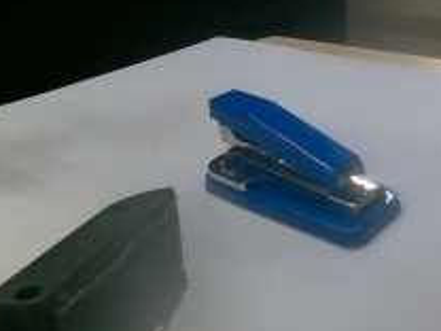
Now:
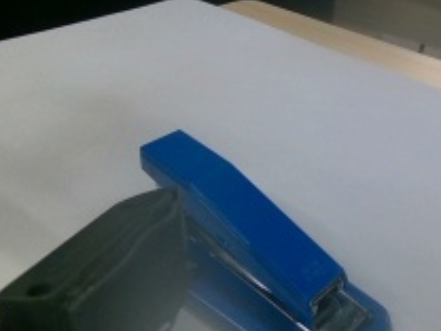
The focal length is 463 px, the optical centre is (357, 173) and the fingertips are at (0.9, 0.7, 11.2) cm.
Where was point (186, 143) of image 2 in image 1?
[241, 95]
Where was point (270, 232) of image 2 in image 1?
[305, 136]
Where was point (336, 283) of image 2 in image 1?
[355, 166]
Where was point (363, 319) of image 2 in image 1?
[379, 193]
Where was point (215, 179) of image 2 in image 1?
[264, 109]
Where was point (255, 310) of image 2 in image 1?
[299, 198]
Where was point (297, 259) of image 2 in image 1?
[325, 150]
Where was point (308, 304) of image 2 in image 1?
[335, 175]
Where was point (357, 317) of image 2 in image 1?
[374, 191]
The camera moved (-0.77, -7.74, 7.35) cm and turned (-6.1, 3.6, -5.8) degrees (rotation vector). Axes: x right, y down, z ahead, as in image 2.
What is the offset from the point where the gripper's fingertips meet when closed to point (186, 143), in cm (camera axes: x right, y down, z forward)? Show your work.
In image 1: (241, 95)
Lens distortion: small
With the camera's turn undone = (241, 95) rotated by (6.1, -3.6, 5.8) degrees = (218, 28)
Shift in y = 28 - 143 = -115 px
Pixels from centre = 28 - 173 = -145 px
Depth = (focal length × move down - pixels from centre × move ahead) / shift = (463 × (-7.74) - (-145) × 7.35) / (-115) = (-3583.62 - (-1065.75)) / (-115) = -2517.87 / (-115) = 21.9 cm
Right of the camera = (x - centre x) × depth / focal length = (186 - 357) × 21.9 / 463 = -8.1 cm
Down from the camera = (y - centre y) × depth / focal length = (143 - 173) × 21.9 / 463 = -1.4 cm
From the fingertips = (right, down, depth) - fingertips = (-8.1, -1.4, 21.9) - (0.9, 0.7, 11.2) = (-9.0, -2.1, 10.7) cm
Between the fingers? no
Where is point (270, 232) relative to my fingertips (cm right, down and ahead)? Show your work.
In image 1: (305, 136)
Lens distortion: small
With the camera's turn undone = (305, 136) rotated by (6.1, -3.6, 5.8) degrees = (281, 79)
Shift in y = 79 - 232 = -153 px
Pixels from centre = 79 - 173 = -94 px
Depth = (focal length × move down - pixels from centre × move ahead) / shift = (463 × (-7.74) - (-94) × 7.35) / (-153) = (-3583.62 - (-690.9)) / (-153) = -2892.72 / (-153) = 18.9 cm
Right of the camera = (x - centre x) × depth / focal length = (270 - 357) × 18.9 / 463 = -3.6 cm
Down from the camera = (y - centre y) × depth / focal length = (232 - 173) × 18.9 / 463 = 2.4 cm
From the fingertips = (right, down, depth) - fingertips = (-3.6, 2.4, 18.9) - (0.9, 0.7, 11.2) = (-4.5, 1.7, 7.7) cm
Between the fingers? no
